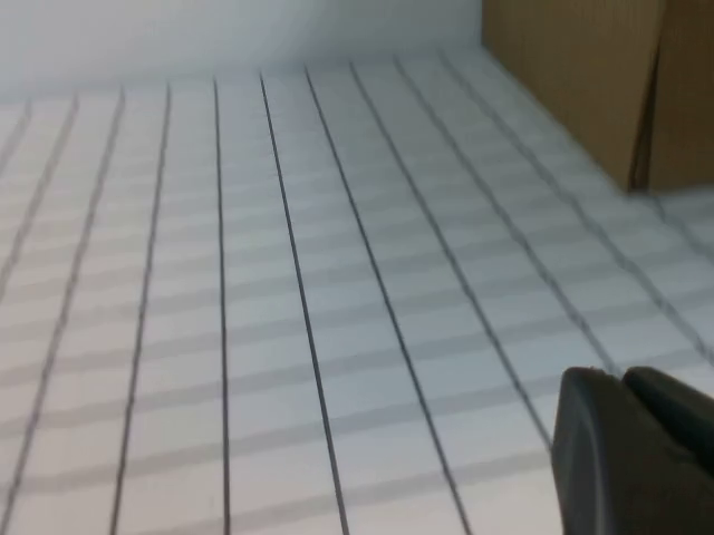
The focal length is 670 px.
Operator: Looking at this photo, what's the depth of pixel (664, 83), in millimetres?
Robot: ~408 millimetres.
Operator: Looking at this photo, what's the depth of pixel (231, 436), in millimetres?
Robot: ~339 millimetres.
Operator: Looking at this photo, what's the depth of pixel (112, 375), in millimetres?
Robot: ~385 millimetres.
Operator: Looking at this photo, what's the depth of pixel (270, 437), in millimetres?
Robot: ~337 millimetres.
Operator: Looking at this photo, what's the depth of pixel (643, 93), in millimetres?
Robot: ~414 millimetres.
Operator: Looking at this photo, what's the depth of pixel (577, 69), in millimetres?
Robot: ~479 millimetres.
